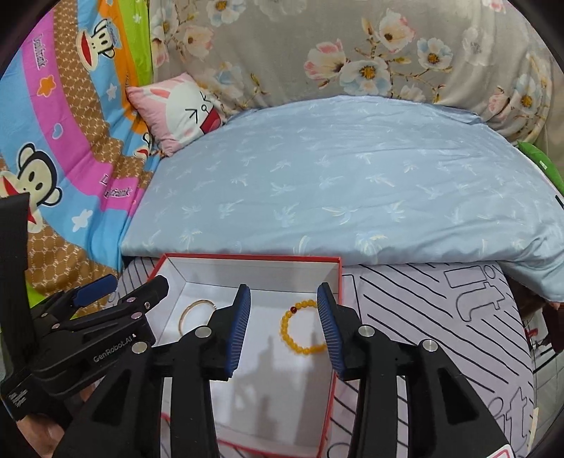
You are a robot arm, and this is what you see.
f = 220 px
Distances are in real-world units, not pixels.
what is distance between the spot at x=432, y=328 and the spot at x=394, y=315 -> Looks like 5.0 centimetres.
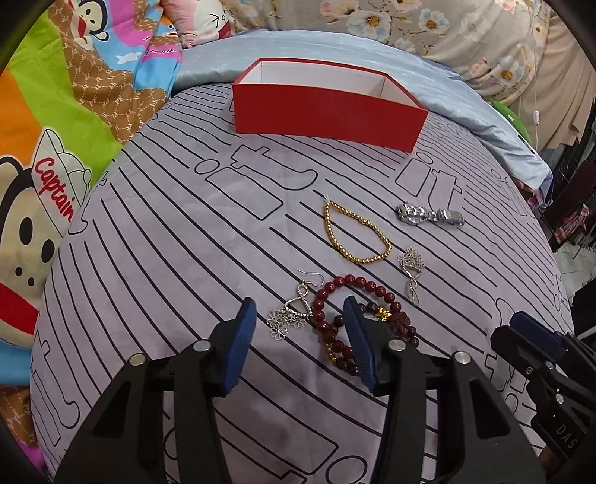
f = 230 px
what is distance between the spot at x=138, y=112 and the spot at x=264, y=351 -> Looks like 45.0 centimetres.
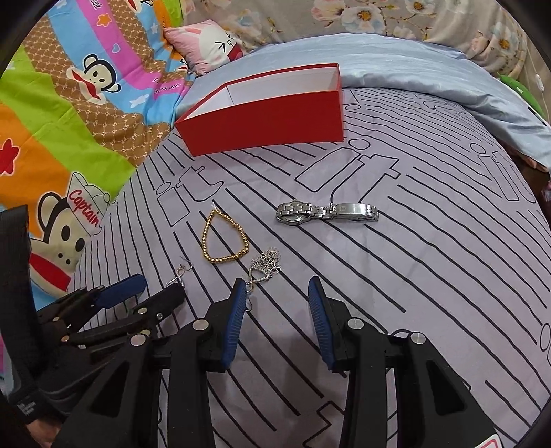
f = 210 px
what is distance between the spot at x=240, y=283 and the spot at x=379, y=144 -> Looks like 21.2 centimetres.
